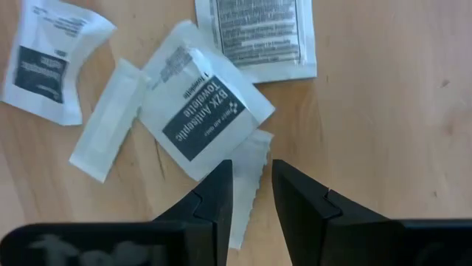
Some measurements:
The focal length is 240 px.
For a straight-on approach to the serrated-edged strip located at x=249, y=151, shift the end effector 4mm left and 8mm up.
